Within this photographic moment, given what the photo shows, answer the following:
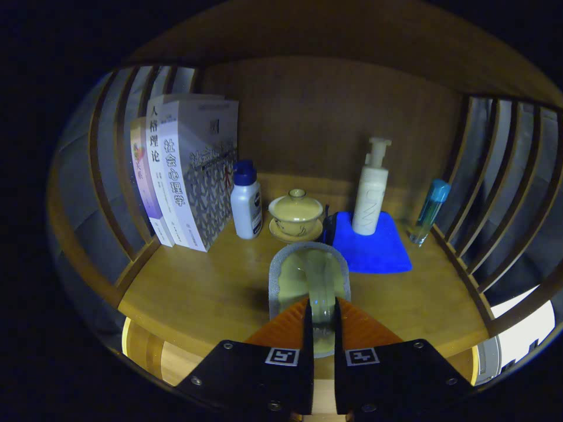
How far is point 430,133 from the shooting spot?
254mm

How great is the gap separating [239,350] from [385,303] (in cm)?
20.7

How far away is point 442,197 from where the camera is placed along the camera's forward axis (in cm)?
22.7

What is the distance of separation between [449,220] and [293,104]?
1.291 ft

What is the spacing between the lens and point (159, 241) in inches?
11.42

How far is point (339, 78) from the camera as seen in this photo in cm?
24.4

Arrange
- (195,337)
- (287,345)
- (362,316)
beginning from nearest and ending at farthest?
(287,345) → (362,316) → (195,337)

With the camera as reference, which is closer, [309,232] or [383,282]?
[383,282]

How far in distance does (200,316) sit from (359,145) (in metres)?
0.39

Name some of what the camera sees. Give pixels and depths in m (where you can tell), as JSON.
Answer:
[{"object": "near-middle countertop", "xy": [206, 293], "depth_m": 0.217}, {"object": "saucer", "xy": [291, 239]}, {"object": "blue-capped white bottle", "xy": [246, 202], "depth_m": 0.270}, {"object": "blue cloth", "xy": [373, 249], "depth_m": 0.259}, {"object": "grey-rimmed bowl", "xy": [309, 281]}]

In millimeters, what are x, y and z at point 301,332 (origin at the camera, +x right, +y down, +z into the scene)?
(7, 74, 84)

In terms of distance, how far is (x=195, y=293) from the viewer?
216 millimetres

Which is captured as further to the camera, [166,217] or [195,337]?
[166,217]

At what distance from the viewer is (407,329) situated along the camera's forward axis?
0.483 ft

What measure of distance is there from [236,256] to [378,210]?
0.782 ft

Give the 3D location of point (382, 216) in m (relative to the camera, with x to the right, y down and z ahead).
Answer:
(0.198, 0.011, 0.341)

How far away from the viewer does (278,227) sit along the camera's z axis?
297 millimetres

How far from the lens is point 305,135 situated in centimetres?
31.8
